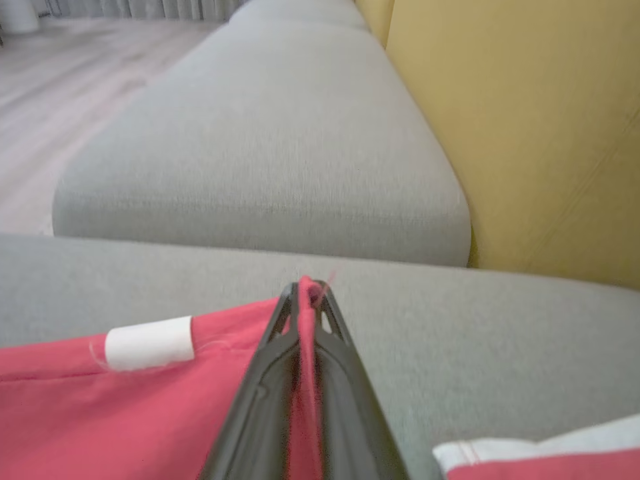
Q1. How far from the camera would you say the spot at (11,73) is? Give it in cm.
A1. It's 165.4 cm away.

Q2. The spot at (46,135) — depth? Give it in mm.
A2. It's 1164 mm away.

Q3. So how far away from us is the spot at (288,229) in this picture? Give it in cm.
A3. Its depth is about 38.8 cm.

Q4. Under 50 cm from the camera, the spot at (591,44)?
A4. yes

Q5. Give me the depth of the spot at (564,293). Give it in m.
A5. 0.290 m, roughly.

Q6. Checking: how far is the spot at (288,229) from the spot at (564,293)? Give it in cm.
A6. approx 27.5 cm

